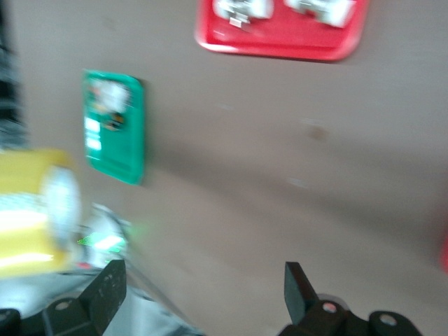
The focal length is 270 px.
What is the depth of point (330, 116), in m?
0.512
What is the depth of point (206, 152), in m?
0.697
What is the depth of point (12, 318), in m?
0.097
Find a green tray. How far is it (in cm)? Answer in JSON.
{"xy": [114, 111], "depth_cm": 83.3}
